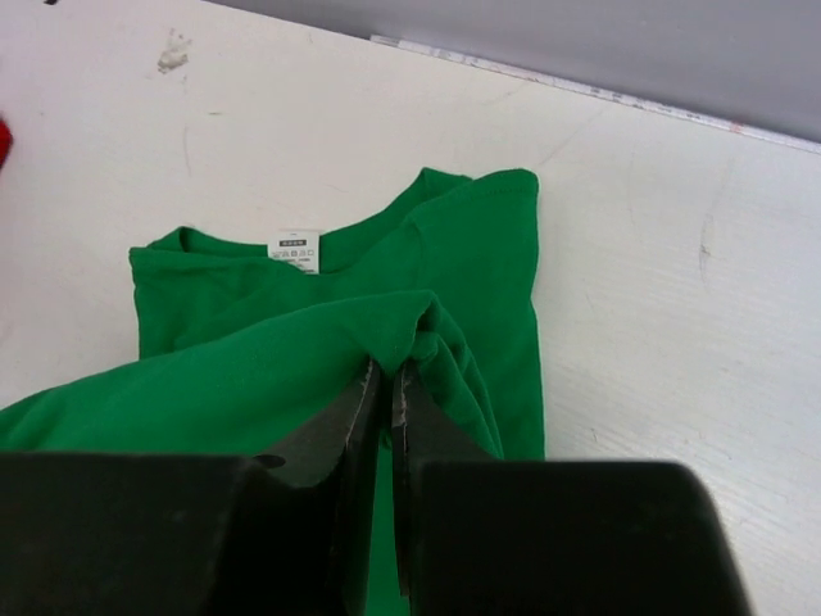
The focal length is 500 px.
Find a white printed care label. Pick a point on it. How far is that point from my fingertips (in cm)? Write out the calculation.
Where the fingertips would meet: at (389, 371), depth ≈ 14.9 cm
White printed care label: at (295, 247), depth ≈ 30.4 cm
Forward = object depth - fingertip depth = 30.4 - 14.9 = 15.5 cm
Right of the fingertips ≈ -6.3 cm
Down from the fingertips ≈ -5.8 cm
Distance = √(forward² + right² + down²) = √(15.5² + (-6.3)² + (-5.8)²) = 17.7 cm
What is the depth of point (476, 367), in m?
0.239
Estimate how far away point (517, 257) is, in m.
0.253
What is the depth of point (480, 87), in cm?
29.8
